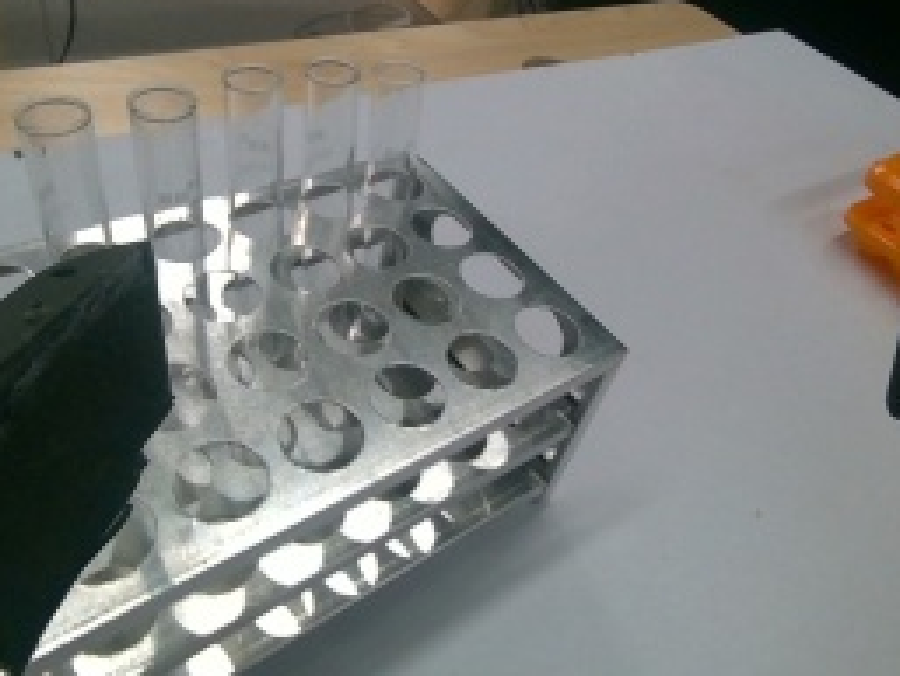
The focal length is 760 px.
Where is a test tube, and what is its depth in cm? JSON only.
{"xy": [54, 120], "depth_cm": 16.0}
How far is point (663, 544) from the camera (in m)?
0.250
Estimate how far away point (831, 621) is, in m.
0.242
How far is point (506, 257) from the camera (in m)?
0.225
